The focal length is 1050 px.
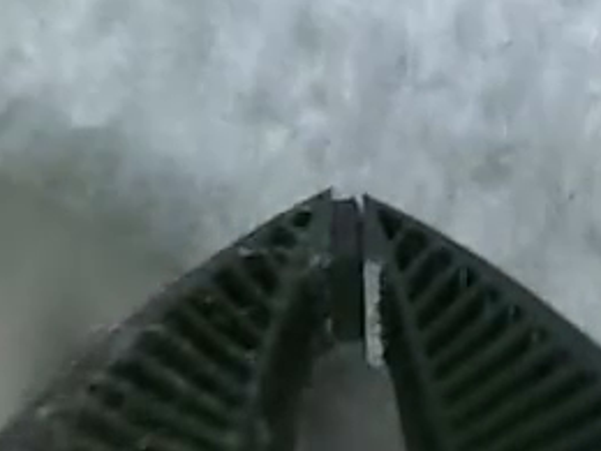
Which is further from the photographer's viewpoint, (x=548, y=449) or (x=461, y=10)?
(x=461, y=10)

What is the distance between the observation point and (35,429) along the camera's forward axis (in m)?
0.097

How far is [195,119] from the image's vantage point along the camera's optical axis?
0.474 ft

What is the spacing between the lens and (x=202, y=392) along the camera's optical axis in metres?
0.102

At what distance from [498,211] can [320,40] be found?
36 mm

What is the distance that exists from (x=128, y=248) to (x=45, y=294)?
13mm

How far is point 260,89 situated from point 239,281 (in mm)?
36

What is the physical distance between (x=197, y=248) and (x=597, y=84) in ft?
0.201

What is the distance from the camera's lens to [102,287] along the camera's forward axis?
141 mm

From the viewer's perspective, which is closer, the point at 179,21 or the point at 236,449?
the point at 236,449

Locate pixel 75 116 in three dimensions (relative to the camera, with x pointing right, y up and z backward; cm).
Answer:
(-3.0, 1.5, -14.3)

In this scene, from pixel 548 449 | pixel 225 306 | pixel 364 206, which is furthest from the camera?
pixel 364 206

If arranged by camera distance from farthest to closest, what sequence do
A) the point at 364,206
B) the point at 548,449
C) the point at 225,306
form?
1. the point at 364,206
2. the point at 225,306
3. the point at 548,449

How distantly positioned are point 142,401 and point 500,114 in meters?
0.071

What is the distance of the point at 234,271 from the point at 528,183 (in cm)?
5.2

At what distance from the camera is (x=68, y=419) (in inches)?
3.87

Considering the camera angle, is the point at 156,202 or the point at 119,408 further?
the point at 156,202

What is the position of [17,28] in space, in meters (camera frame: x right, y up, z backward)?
(-0.037, 0.026, -0.140)

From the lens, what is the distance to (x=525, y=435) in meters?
0.095

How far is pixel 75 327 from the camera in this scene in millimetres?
140

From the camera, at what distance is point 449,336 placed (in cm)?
11.0

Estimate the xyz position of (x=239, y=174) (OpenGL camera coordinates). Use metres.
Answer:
(-0.008, 0.007, -0.147)

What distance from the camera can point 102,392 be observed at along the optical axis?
0.101m
